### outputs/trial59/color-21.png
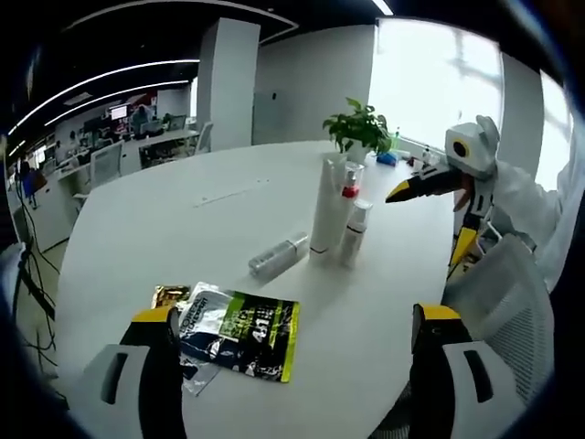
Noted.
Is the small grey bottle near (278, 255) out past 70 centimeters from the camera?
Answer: No
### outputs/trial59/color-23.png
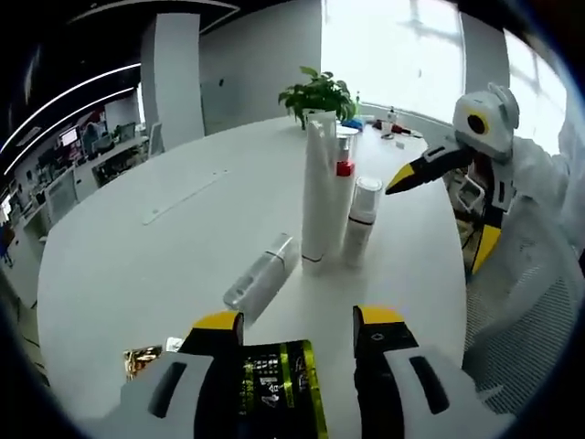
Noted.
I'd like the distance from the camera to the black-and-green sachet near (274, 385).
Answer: 13.0 centimeters
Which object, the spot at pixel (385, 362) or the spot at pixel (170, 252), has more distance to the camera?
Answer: The spot at pixel (170, 252)
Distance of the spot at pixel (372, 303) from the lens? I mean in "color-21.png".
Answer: 26.4 centimeters
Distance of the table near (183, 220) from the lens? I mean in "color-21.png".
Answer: 41.5 centimeters
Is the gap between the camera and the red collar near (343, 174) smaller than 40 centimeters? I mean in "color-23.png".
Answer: Yes
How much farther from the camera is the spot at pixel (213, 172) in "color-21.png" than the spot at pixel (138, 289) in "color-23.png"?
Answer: 51.1 centimeters
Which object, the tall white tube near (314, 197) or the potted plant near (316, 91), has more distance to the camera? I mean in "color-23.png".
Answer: The potted plant
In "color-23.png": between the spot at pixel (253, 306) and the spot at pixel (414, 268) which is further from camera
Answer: The spot at pixel (414, 268)
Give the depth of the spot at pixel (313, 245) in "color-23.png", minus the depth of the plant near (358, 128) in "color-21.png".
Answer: -67.1 centimeters
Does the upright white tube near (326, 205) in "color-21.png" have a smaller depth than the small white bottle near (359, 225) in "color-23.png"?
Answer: No
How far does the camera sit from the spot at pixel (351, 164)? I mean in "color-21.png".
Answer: 29.4 centimeters
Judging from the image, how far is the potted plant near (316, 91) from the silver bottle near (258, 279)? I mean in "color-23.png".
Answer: 88.0 centimeters
